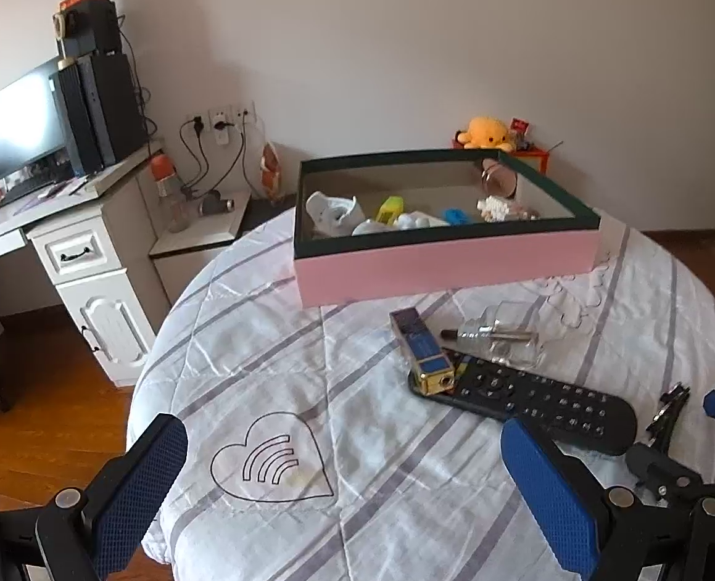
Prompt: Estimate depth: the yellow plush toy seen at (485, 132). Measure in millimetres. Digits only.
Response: 1188

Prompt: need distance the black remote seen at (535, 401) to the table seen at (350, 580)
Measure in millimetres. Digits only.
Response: 141

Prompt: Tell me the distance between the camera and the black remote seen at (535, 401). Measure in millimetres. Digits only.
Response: 199

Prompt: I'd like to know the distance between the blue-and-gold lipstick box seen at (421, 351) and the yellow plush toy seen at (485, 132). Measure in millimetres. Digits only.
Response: 1196

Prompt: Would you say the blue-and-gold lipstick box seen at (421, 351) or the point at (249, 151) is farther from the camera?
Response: point at (249, 151)

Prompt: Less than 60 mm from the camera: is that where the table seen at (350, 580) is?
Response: No.

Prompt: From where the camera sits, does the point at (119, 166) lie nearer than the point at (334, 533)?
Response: No.

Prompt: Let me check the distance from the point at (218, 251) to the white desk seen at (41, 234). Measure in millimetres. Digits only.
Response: 563

